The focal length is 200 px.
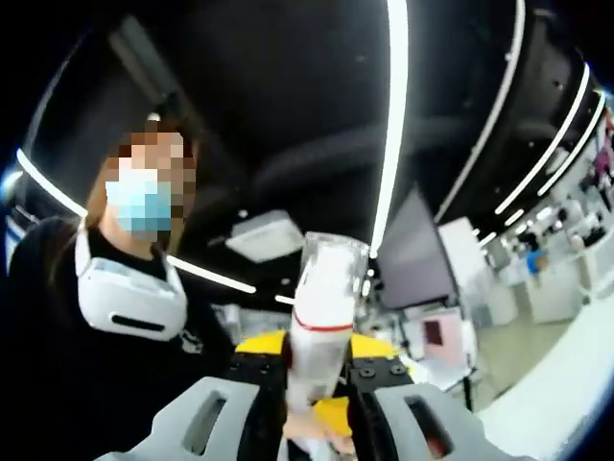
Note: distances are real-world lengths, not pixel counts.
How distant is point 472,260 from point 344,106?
3.93 metres

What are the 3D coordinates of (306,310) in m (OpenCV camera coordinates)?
(-0.006, 0.031, 0.087)

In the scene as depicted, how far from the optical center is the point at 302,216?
2997mm

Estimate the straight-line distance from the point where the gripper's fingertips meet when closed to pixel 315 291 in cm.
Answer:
5.6

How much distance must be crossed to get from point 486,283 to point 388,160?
3004mm

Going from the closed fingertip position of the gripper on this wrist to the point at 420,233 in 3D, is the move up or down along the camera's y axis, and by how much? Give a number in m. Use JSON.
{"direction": "up", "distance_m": 0.078}

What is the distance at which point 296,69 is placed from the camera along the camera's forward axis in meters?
1.40

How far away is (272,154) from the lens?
2.22 m

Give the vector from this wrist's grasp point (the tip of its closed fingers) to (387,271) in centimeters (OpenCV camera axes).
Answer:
(33.3, 10.0, 86.6)

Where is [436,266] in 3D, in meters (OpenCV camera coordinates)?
(0.344, 0.076, 0.529)

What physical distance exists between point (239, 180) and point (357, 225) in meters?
2.16

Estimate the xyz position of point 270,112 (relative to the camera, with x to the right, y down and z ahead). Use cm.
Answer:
(-51.4, -132.9, 176.8)

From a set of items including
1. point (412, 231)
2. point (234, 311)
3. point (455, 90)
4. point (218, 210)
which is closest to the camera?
point (412, 231)

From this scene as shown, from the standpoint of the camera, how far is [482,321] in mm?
2686

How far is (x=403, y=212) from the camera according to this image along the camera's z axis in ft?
2.35

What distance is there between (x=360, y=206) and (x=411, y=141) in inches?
50.76

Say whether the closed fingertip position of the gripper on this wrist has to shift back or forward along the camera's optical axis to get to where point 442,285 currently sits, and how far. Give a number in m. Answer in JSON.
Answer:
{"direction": "forward", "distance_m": 0.370}

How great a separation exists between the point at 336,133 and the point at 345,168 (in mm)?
444

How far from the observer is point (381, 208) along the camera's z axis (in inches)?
107.15

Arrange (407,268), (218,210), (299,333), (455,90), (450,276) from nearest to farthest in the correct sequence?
(299,333), (450,276), (407,268), (455,90), (218,210)

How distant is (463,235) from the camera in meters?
3.86

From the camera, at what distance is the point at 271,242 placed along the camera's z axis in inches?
108.91

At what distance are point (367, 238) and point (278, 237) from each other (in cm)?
197.7

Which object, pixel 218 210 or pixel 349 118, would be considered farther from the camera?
pixel 218 210

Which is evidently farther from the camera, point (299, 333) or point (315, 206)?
point (315, 206)

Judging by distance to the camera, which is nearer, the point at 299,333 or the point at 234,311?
the point at 299,333

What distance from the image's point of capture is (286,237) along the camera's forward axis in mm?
2783
